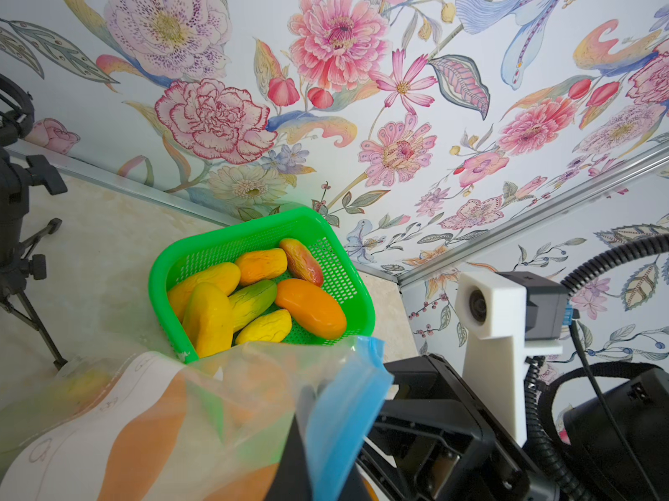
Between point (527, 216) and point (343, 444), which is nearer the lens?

Point (343, 444).

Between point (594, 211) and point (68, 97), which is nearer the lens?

Point (68, 97).

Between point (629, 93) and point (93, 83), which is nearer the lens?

Point (93, 83).

